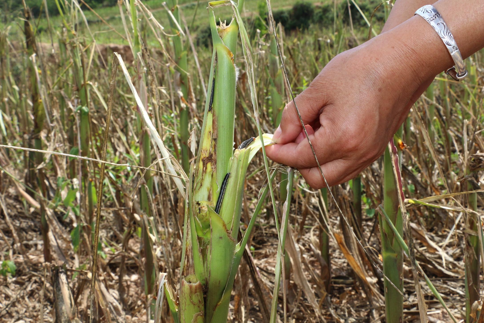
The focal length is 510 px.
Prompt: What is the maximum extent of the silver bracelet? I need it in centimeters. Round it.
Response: 6 cm

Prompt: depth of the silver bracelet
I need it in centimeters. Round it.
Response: 38 cm

